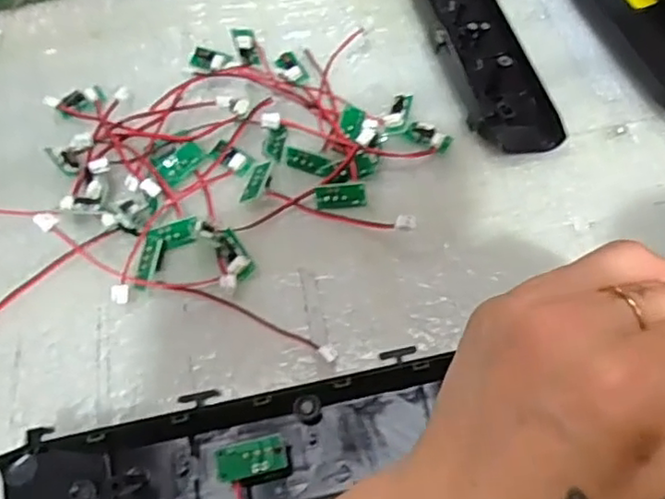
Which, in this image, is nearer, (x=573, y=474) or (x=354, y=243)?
(x=573, y=474)

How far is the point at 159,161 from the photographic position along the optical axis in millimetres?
380

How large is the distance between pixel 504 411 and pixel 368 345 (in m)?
0.159

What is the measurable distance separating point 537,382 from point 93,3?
43.7 cm

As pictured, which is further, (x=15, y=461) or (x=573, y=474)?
(x=15, y=461)

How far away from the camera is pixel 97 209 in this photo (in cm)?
36.9

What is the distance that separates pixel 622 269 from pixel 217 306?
0.214m

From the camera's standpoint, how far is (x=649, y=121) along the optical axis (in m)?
0.373

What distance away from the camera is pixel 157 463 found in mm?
300

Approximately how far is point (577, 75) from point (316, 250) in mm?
206

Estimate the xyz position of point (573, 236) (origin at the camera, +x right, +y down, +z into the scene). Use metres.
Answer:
(0.133, -0.007, 0.343)

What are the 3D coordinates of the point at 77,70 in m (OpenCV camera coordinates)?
(-0.168, -0.118, 0.430)

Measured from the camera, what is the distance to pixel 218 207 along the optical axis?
37.1 centimetres

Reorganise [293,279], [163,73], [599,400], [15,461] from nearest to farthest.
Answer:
[599,400] → [15,461] → [293,279] → [163,73]

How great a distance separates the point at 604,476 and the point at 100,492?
22.9 centimetres

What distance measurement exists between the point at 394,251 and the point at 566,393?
0.651ft

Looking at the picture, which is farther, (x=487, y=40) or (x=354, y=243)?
(x=487, y=40)

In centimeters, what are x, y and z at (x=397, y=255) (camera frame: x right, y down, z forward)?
(3.6, 0.4, 34.8)

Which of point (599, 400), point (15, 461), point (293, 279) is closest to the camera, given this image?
point (599, 400)

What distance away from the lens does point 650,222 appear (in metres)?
0.341

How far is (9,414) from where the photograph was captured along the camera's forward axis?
325 mm

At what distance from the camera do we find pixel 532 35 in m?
0.419

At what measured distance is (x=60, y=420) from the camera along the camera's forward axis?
12.64 inches
